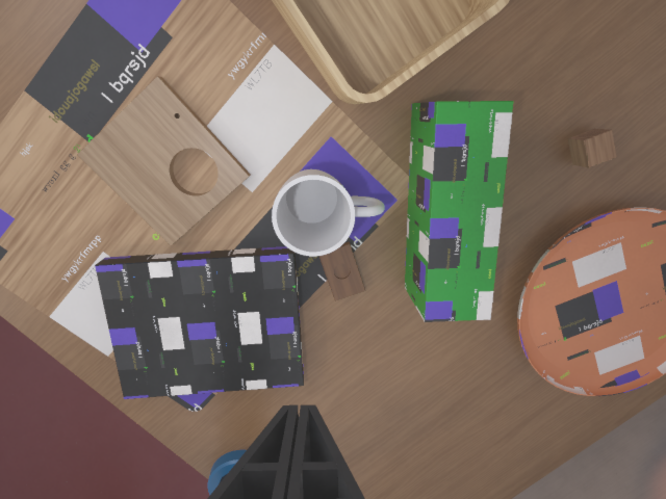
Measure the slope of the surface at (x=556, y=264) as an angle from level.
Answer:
0 degrees
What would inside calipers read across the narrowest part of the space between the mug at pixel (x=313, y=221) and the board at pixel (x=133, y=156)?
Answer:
0.04 metres
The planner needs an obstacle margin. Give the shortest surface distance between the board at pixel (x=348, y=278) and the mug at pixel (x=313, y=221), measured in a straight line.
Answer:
0.03 metres
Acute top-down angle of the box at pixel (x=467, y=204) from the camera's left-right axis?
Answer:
89 degrees
